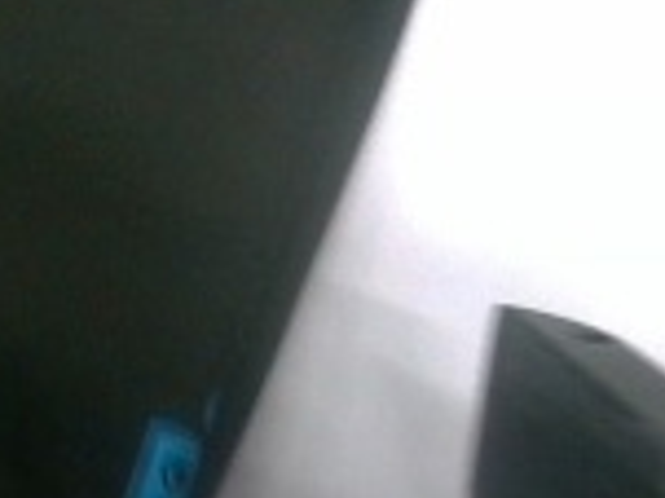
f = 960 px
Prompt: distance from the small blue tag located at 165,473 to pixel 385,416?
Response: My estimate is 3.2 cm.

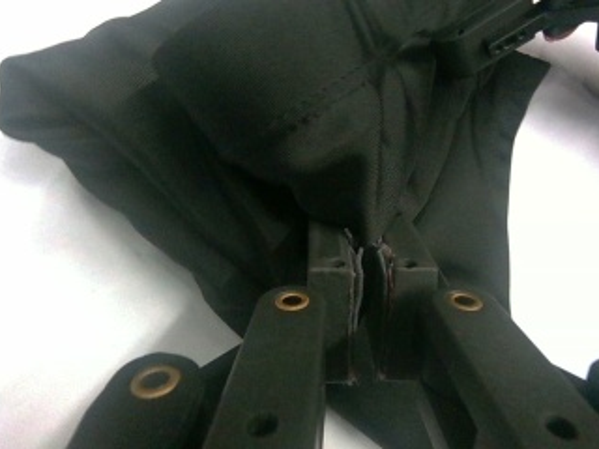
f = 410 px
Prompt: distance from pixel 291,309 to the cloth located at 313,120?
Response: My estimate is 4.4 cm.

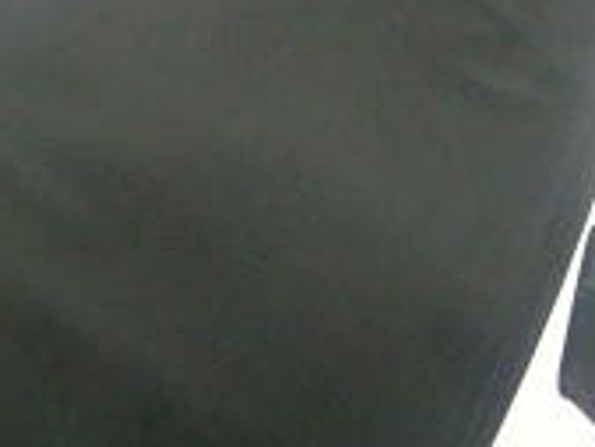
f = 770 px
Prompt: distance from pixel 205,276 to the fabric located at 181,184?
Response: My estimate is 2.4 cm.

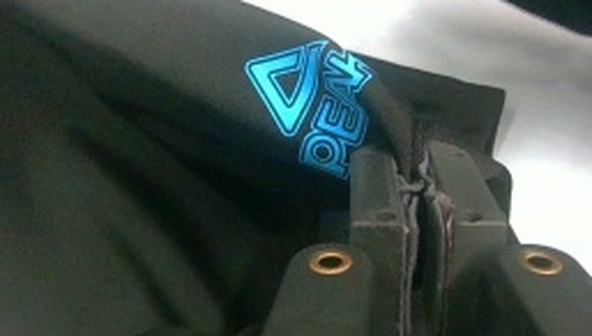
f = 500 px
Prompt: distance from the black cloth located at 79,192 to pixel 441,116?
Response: My estimate is 15.2 cm.

